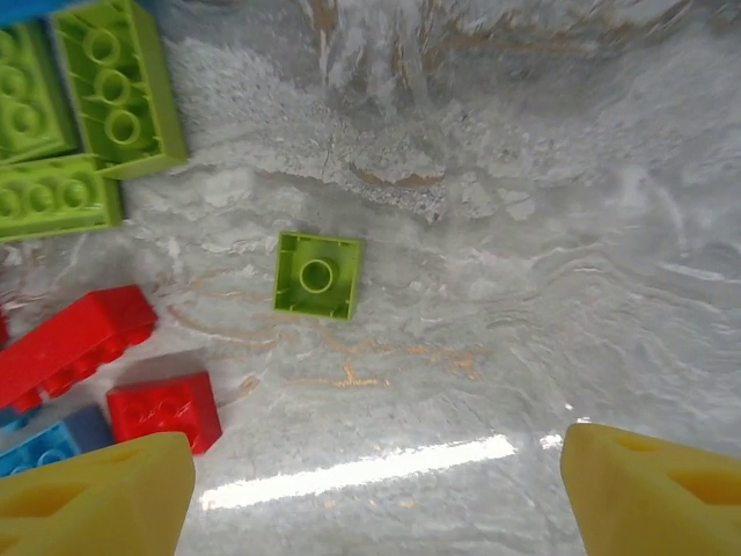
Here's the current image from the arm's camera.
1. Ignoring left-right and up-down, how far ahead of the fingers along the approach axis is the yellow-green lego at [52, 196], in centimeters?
roughly 12.1 centimeters
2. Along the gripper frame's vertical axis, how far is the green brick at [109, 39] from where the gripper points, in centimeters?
up by 8.2 centimeters
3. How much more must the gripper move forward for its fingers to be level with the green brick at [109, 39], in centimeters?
roughly 13.4 centimeters
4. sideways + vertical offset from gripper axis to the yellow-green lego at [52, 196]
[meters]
left by 0.139 meters, up by 0.021 meters
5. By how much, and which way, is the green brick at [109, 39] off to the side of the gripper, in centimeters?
left by 10.6 centimeters
